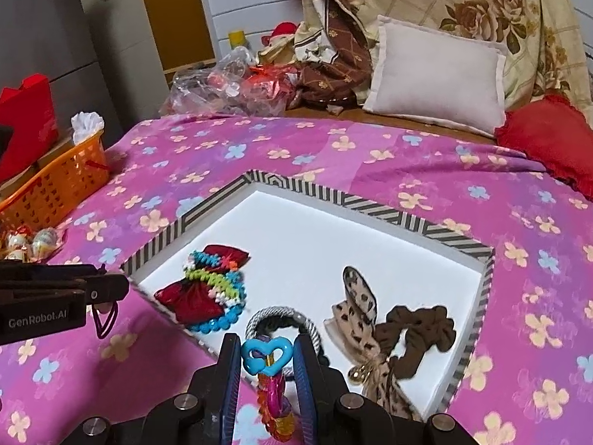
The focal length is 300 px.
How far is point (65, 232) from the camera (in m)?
0.46
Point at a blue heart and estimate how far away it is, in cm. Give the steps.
Position in the image: (253, 364)
Endpoints: (266, 342), (268, 376)
Size in pixels = √((268 − 266)² + (376 − 342)²) = 34 px
True size ≈ 1.5 cm
Depth = focal length × true size / size in pixels = 300 × 1.5 / 34 = 13.2 cm
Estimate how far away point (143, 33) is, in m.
1.10
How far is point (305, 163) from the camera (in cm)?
47.6
